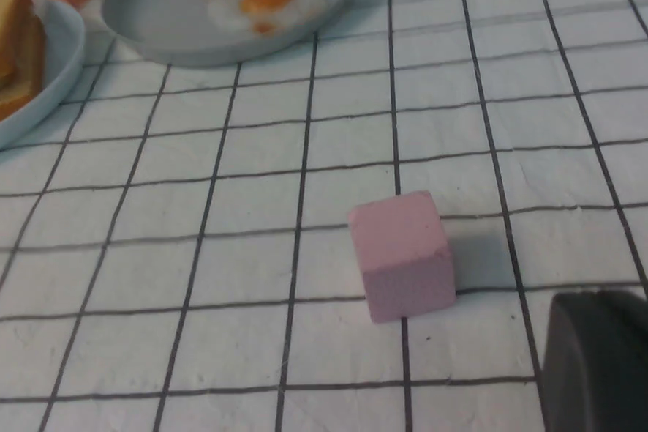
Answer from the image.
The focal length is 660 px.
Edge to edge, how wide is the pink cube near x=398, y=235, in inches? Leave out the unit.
1.3

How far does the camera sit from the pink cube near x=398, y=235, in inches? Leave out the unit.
10.0

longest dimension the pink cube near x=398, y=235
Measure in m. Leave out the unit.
0.048

